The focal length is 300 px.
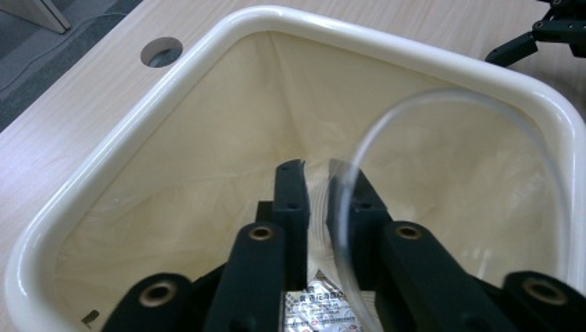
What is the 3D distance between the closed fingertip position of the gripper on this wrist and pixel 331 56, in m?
0.073

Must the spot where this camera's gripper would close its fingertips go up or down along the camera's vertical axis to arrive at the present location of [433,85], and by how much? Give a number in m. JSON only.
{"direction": "up", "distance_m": 0.044}

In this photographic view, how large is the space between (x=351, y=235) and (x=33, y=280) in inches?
3.64

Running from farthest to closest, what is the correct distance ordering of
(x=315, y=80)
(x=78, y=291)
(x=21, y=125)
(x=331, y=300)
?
1. (x=21, y=125)
2. (x=331, y=300)
3. (x=315, y=80)
4. (x=78, y=291)

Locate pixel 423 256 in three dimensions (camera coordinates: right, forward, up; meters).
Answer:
(0.027, 0.063, -0.019)

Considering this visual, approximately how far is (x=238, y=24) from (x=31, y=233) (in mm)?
114

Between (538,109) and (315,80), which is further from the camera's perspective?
(315,80)

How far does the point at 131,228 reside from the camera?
13.0 cm

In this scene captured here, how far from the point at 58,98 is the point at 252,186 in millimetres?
259

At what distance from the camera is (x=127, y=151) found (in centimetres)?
11.2

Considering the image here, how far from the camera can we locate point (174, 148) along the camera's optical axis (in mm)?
136

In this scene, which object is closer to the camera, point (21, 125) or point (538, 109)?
point (538, 109)

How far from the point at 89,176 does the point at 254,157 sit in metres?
0.117

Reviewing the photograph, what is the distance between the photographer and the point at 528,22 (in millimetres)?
335

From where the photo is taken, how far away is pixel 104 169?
0.346 feet

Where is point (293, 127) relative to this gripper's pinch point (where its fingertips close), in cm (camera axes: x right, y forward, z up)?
(-0.9, 10.7, 3.6)

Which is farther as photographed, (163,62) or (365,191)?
(163,62)

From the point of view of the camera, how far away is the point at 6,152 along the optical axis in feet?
0.965

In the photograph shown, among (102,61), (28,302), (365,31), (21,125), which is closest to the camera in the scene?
(28,302)

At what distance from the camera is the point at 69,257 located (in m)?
0.101

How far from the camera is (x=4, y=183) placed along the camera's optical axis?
0.279 meters

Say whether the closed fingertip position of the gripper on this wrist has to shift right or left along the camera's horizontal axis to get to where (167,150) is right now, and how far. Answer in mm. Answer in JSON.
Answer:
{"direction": "left", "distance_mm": 65}

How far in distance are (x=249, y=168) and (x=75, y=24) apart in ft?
5.526

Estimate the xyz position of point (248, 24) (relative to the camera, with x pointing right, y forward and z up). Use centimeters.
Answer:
(-2.1, 14.3, 6.8)

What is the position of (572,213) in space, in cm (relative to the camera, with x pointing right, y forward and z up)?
(9.3, 9.9, -1.6)

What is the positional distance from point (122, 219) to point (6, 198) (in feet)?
0.799

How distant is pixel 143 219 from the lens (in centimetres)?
13.4
